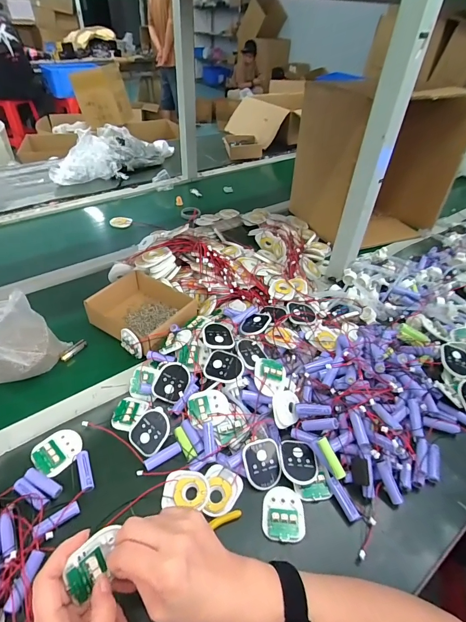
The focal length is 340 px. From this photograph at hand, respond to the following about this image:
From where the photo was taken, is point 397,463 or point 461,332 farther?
point 461,332

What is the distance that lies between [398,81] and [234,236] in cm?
48.0

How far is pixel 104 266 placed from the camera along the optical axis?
71.1 centimetres

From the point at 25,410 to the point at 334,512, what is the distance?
1.727 feet

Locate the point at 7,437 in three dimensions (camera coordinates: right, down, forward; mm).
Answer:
(-309, 173, 463)

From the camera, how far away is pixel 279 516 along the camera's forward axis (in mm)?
403

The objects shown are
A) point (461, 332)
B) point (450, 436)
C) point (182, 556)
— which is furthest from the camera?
point (461, 332)

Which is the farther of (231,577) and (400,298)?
(400,298)

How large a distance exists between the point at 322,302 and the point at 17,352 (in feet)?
1.690

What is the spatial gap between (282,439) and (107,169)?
40.37 inches

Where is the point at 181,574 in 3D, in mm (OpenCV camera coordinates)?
(-40, 204, 266)

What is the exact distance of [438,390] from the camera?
0.503 m

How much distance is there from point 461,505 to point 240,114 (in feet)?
5.071

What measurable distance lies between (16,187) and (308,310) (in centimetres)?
101.5

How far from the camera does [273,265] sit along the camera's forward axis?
0.738 meters

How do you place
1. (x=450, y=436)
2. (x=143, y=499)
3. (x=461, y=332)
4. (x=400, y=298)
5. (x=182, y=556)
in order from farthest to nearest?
(x=400, y=298) → (x=461, y=332) → (x=450, y=436) → (x=143, y=499) → (x=182, y=556)

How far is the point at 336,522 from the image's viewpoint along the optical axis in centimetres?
41.1

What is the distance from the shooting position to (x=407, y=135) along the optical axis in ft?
2.860

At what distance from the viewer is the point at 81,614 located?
0.284 meters

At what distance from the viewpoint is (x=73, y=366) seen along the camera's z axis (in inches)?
24.53

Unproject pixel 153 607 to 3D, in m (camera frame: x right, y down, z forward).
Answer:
(-0.063, 0.233, 0.271)

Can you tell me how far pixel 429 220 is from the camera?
842 mm

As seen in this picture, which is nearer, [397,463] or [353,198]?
[397,463]
